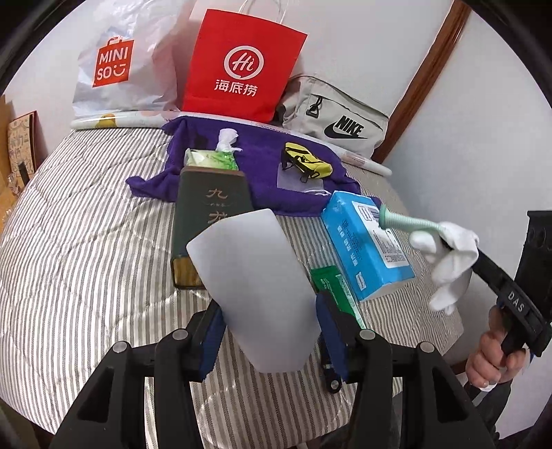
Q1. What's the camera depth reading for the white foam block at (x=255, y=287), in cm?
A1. about 8.8 centimeters

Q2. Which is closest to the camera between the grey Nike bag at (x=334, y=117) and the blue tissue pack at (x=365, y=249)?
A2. the blue tissue pack

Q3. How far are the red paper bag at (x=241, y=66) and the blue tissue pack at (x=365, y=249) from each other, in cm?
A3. about 43.3 centimeters

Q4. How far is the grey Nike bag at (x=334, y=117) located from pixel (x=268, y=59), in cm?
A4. about 22.4 centimeters

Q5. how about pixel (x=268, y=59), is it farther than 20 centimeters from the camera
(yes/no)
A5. yes

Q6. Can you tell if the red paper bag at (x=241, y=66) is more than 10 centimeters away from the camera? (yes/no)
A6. yes

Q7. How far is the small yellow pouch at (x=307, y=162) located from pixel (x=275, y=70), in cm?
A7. about 24.0 centimeters

